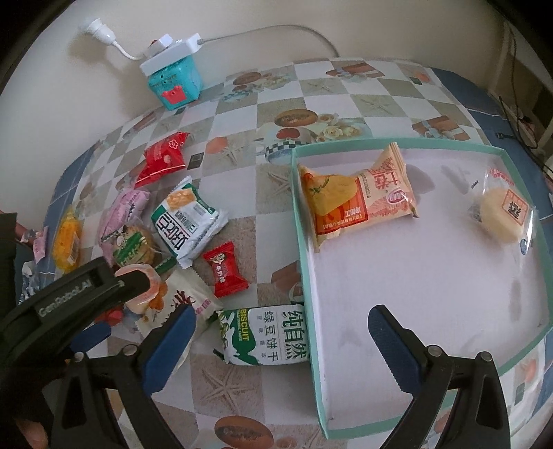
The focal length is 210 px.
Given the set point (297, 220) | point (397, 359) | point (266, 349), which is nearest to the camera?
point (397, 359)

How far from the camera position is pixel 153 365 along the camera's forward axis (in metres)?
0.06

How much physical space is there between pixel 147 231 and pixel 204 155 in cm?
11.5

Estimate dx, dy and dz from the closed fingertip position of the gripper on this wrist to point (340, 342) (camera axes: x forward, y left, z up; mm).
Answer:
(11, -43, -36)

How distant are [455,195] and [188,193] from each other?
10.54 inches

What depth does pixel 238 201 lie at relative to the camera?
0.653 feet

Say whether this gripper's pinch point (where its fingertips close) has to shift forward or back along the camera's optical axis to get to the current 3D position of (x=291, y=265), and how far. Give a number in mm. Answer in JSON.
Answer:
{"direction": "forward", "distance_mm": 40}

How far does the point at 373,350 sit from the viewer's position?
133 mm

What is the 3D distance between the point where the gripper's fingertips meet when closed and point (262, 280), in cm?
4.3

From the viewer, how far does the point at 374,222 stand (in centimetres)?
14.8

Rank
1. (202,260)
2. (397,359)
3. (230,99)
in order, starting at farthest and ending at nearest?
(230,99), (202,260), (397,359)

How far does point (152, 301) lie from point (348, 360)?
0.17m

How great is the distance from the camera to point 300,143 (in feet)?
0.70

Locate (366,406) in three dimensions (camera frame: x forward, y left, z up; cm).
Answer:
(11.7, -6.6, -12.5)

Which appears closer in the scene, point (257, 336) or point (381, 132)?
point (257, 336)

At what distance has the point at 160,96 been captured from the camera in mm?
271

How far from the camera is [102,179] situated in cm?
28.4

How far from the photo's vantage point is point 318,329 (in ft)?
0.48

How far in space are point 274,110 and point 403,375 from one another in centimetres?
29.7

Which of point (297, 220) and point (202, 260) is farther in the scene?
point (202, 260)

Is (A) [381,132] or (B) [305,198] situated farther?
(A) [381,132]

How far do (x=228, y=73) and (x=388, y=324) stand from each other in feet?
1.52

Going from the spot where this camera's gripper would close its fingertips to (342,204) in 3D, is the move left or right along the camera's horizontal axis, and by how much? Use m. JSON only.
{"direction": "right", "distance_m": 0.042}

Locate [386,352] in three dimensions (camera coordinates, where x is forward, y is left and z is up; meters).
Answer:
(0.080, -0.050, -0.051)

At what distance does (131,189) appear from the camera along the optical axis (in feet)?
0.64

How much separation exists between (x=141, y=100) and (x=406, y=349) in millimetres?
571

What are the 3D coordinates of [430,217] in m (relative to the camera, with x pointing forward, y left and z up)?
(0.157, -0.137, 0.023)
